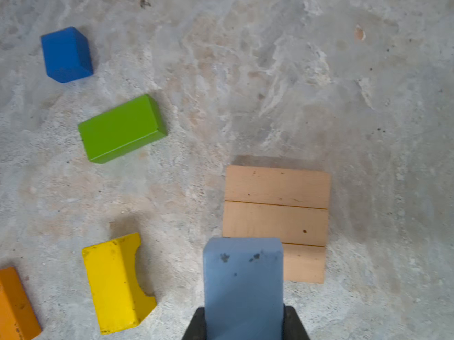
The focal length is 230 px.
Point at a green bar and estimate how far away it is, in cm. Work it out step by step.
Position in the image: (128, 126)
Edges: (84, 146), (159, 113)
Size in the image = √((159 − 84)² + (146 − 113)²) = 82 px
True size ≈ 6.2 cm
Depth = focal length × true size / size in the image = 230 × 6.2 / 82 = 17.4 cm
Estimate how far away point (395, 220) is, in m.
0.173
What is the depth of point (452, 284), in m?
0.169
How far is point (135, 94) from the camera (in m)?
0.192
